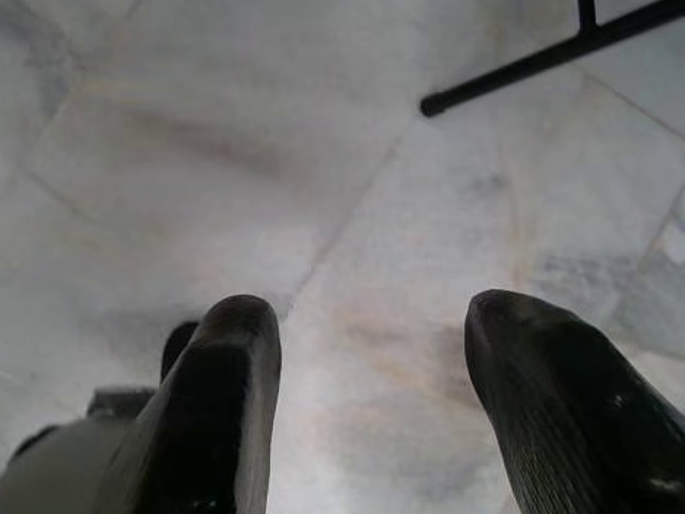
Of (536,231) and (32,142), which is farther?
(536,231)

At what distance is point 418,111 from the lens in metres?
0.673

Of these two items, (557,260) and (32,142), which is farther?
(557,260)

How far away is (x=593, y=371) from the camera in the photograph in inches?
2.73

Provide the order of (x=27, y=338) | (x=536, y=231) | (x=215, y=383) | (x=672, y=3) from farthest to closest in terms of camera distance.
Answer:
(x=536, y=231) > (x=27, y=338) > (x=672, y=3) > (x=215, y=383)

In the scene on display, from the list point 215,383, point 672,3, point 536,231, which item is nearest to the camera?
point 215,383

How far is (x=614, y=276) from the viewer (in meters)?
0.700

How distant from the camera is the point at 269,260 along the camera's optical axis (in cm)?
63.4

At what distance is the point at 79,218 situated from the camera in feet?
1.985

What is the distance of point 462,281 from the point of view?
66.7 cm

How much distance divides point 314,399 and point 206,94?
1.153 ft

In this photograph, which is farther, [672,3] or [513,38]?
[513,38]

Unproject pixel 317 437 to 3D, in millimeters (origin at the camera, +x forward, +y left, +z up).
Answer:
(626, 28, -194)

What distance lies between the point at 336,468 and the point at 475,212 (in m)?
0.322

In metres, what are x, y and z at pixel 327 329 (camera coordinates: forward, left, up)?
(0.638, 0.017, -0.079)

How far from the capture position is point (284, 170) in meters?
0.644

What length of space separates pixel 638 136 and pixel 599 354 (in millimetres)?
739

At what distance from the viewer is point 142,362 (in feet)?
1.978

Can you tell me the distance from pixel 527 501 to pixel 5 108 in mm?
673

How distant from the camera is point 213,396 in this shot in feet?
0.210

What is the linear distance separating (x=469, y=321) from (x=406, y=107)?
599 mm

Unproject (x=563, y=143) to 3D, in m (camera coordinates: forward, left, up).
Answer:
(0.701, -0.255, 0.132)

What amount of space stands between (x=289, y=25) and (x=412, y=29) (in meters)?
0.140
